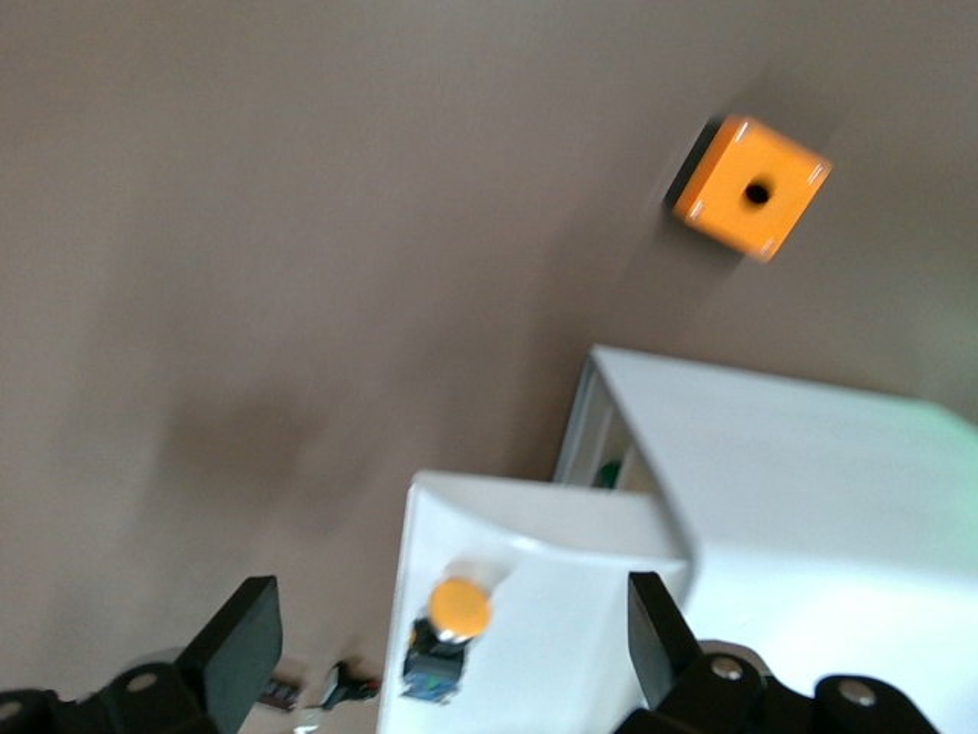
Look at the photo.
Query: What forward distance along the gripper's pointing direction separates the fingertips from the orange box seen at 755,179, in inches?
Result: 11.2 inches
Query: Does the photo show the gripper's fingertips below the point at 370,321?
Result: Yes
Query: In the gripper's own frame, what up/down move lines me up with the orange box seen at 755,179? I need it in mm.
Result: Up 166 millimetres
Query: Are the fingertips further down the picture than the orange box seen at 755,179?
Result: Yes
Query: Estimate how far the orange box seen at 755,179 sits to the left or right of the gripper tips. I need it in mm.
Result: Right 206 millimetres
